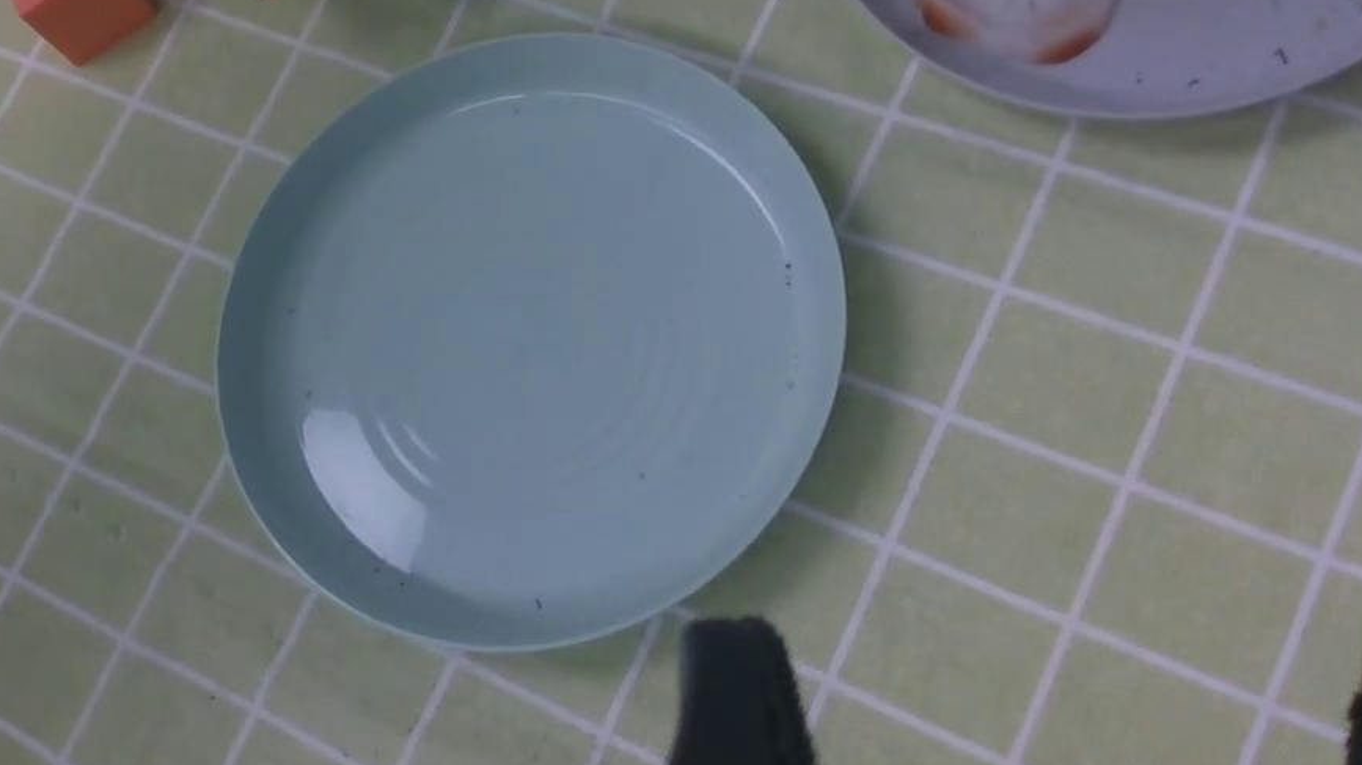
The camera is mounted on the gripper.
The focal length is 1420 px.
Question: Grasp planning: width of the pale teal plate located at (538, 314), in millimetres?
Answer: 185 millimetres

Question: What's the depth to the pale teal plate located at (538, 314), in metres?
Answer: 0.426 metres

